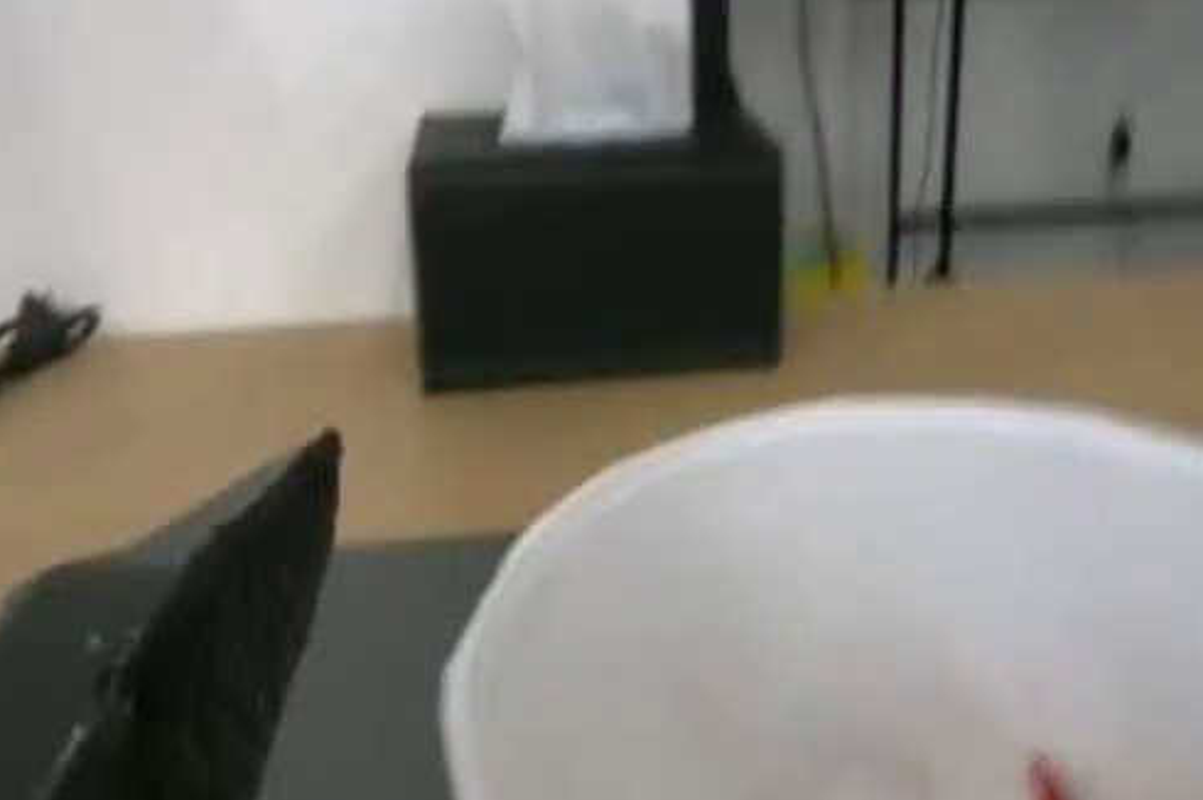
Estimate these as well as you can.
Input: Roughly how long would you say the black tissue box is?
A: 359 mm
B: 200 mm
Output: B: 200 mm
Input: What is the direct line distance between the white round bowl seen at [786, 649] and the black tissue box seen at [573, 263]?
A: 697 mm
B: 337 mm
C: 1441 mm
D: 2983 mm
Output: B: 337 mm
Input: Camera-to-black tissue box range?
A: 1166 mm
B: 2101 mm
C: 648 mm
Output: C: 648 mm
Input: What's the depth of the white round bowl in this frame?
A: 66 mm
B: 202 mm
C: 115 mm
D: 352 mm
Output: D: 352 mm
